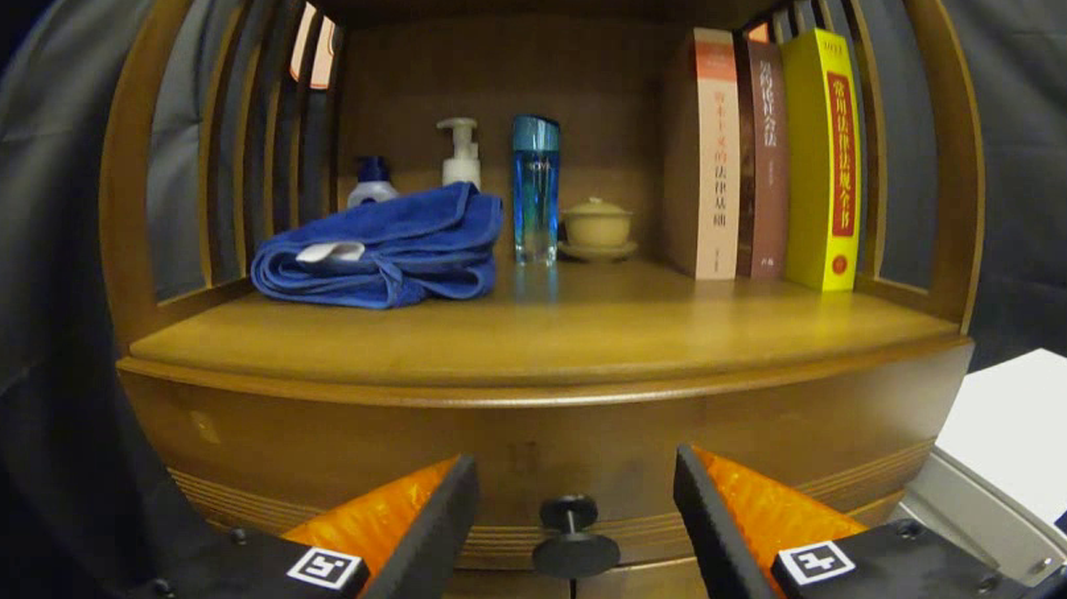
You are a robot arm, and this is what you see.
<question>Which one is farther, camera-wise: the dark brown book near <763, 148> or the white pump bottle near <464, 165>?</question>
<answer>The white pump bottle.</answer>
